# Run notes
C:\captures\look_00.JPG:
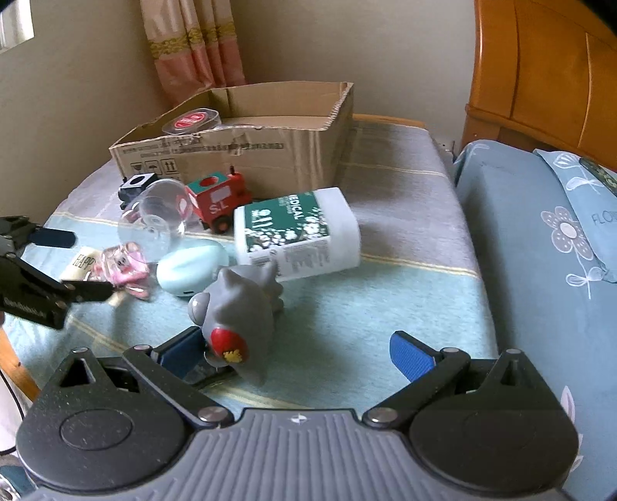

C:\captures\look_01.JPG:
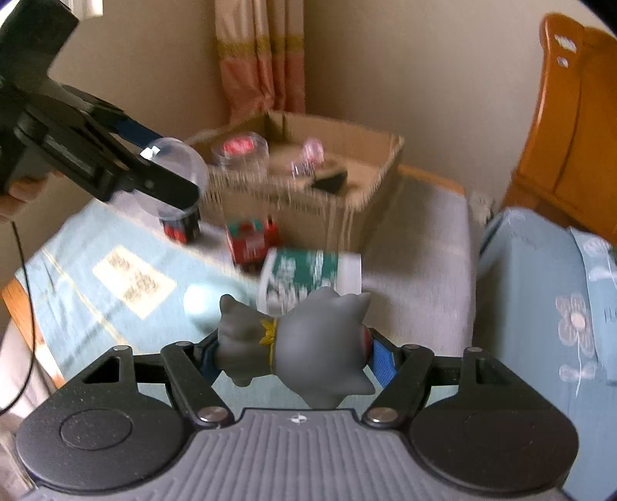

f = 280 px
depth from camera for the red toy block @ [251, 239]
Approx. 10.3 inches

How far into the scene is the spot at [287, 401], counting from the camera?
Approx. 7.9 inches

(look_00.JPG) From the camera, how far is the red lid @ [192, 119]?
Approx. 13.0 inches

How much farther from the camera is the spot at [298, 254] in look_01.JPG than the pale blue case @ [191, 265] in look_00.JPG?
2.0 inches

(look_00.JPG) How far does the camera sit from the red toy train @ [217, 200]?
Approx. 9.2 inches

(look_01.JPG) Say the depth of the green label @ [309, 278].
Approx. 9.1 inches

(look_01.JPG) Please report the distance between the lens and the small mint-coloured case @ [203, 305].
Approx. 9.3 inches

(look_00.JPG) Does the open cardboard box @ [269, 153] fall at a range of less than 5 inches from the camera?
Nope

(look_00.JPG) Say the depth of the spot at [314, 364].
Approx. 6.6 inches

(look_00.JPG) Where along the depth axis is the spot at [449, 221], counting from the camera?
Approx. 9.8 inches

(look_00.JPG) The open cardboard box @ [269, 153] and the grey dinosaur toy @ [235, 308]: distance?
Approx. 6.4 inches

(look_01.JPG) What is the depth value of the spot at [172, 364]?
Approx. 3.0 inches

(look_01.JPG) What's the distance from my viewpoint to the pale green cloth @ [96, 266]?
Approx. 11.4 inches

